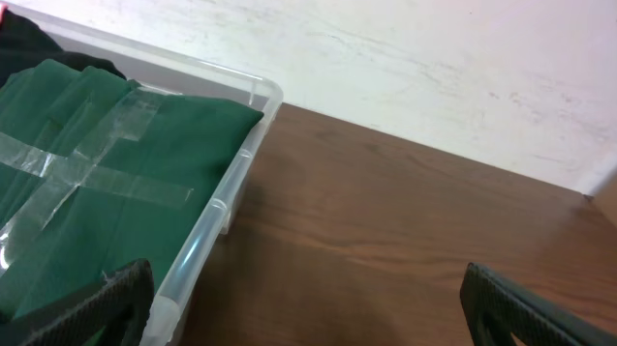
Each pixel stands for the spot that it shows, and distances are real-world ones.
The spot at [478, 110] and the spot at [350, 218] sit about 36.2 centimeters from each other.
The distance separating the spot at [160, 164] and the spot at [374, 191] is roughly 33.2 centimeters.
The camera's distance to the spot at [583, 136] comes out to 57.7 centimeters.
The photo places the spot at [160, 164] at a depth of 17.0 centimeters.
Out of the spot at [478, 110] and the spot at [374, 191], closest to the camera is the spot at [374, 191].
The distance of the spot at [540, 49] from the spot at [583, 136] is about 19.7 centimeters.
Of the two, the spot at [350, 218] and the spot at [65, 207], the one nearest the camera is the spot at [65, 207].
